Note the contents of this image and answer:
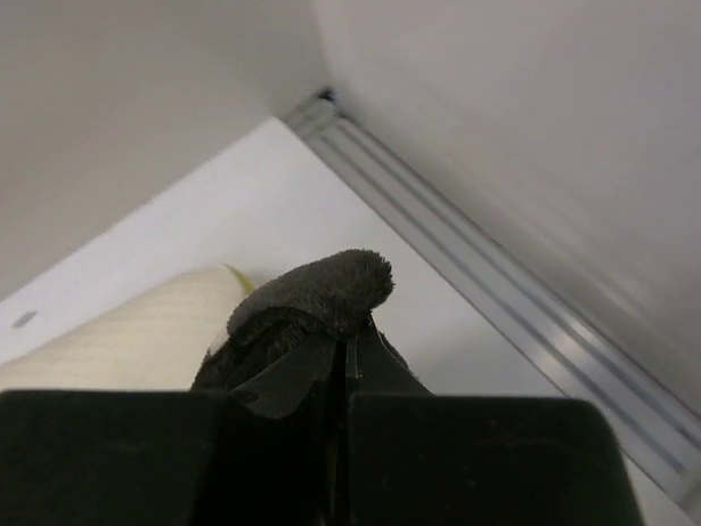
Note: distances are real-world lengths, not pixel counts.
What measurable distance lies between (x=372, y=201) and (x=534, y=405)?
0.554m

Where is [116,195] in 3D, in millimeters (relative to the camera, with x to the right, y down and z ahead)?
(-310, -89, 598)

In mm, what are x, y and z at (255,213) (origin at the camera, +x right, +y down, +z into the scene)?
(-124, -65, 594)

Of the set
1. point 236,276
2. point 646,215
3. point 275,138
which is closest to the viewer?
point 646,215

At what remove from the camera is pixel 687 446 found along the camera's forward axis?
39.9 centimetres

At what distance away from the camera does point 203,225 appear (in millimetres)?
601

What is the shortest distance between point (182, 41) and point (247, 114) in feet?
0.468

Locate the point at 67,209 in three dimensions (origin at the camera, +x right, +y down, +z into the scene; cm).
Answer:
(-35.5, -6.7, 56.8)

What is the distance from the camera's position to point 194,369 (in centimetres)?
41.4

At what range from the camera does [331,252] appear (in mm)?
546

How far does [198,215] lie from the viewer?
61.0 cm

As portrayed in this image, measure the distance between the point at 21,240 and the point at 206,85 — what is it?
298mm

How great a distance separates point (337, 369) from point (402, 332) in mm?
398

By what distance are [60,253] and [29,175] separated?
136 mm

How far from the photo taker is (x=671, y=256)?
332 mm

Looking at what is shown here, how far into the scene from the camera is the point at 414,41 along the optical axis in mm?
436

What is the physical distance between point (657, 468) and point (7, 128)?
709mm

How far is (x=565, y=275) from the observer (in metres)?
0.471

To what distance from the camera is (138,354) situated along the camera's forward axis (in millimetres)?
424

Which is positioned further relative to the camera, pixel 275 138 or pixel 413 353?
pixel 275 138

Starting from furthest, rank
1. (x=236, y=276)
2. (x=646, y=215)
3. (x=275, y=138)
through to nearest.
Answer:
(x=275, y=138), (x=236, y=276), (x=646, y=215)

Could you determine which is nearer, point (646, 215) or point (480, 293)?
point (646, 215)
